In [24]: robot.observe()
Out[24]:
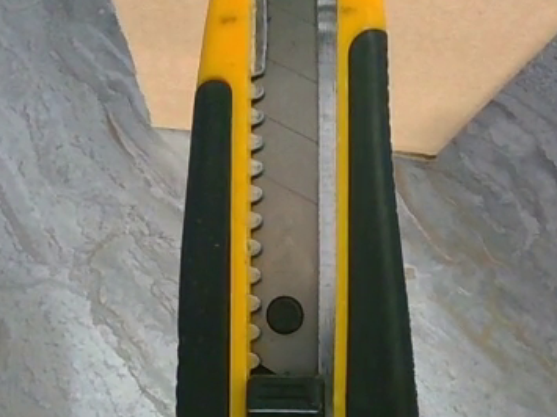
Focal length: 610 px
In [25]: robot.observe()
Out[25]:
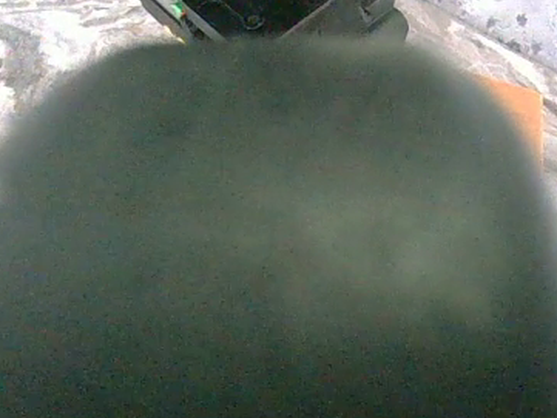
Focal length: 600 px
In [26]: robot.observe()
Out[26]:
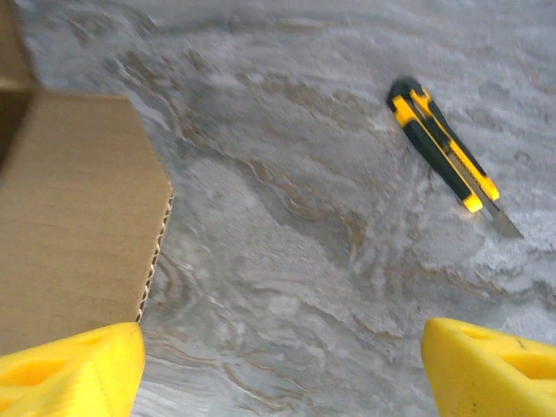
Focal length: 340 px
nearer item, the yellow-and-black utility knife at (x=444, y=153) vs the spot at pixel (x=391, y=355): the spot at pixel (x=391, y=355)
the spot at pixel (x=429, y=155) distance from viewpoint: 12.0 inches
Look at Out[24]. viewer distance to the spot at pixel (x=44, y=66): 10.9 inches
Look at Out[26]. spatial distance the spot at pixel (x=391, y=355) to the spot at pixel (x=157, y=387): 6.9 inches
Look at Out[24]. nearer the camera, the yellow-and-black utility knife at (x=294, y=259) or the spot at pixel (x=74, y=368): the yellow-and-black utility knife at (x=294, y=259)
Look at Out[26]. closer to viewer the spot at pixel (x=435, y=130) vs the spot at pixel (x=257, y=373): the spot at pixel (x=257, y=373)
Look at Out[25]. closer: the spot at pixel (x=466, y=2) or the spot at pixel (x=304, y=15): the spot at pixel (x=304, y=15)
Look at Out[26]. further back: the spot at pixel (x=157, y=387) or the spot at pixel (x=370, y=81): the spot at pixel (x=370, y=81)
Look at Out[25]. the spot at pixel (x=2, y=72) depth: 19.7 inches
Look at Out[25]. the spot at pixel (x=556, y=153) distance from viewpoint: 19.8 inches
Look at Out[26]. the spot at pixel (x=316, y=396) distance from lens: 9.6 inches
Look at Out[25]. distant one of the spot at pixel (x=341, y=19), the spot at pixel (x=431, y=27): the spot at pixel (x=431, y=27)
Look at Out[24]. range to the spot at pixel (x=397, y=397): 3.0 inches
